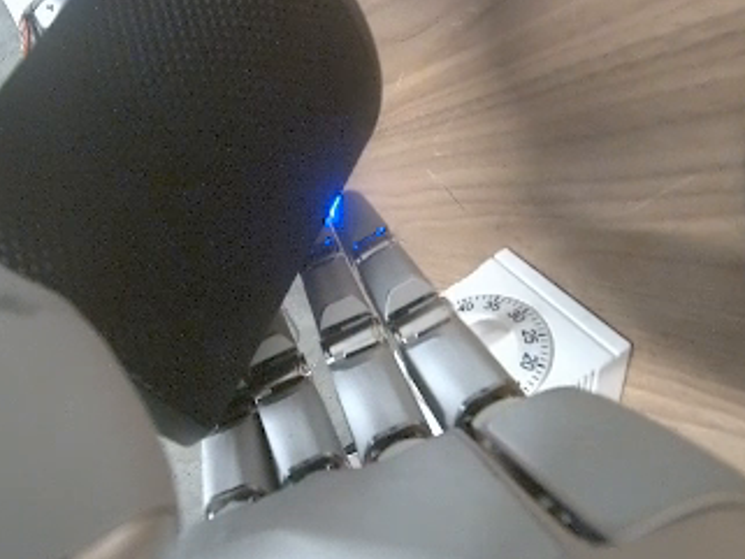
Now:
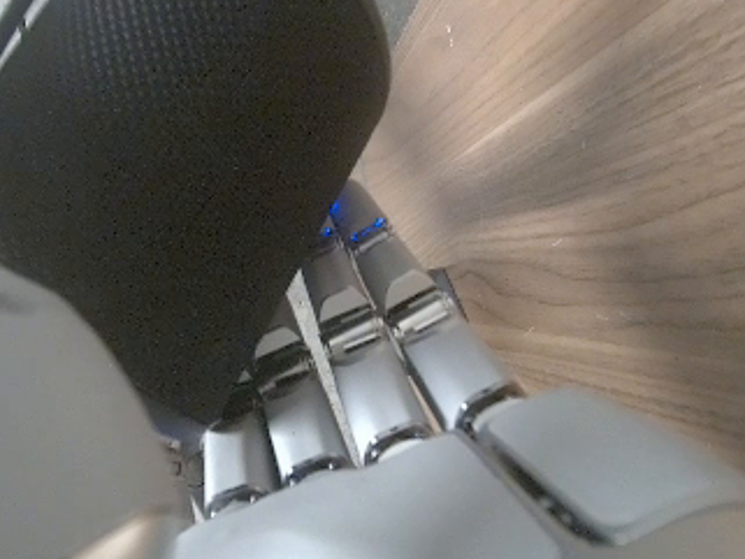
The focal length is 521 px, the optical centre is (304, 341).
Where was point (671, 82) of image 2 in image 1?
out of view
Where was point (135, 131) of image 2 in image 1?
moved
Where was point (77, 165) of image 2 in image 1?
moved
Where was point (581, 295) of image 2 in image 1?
out of view
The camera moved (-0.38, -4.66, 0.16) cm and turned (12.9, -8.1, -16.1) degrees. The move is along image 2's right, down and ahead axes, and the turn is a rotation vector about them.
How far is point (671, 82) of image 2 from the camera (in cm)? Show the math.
In image 1: out of view, so can't triangulate
Depth ≈ 17.0 cm
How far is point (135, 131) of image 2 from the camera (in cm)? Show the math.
In image 1: it moved, so can't triangulate
Depth ≈ 8.9 cm
